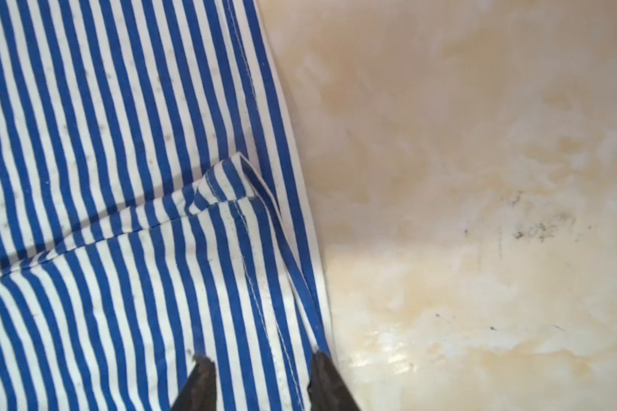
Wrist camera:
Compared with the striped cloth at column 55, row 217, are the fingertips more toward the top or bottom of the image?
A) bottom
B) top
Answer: A
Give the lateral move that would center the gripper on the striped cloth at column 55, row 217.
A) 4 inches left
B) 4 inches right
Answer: A
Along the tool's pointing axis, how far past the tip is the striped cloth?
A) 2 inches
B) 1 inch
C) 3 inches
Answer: C
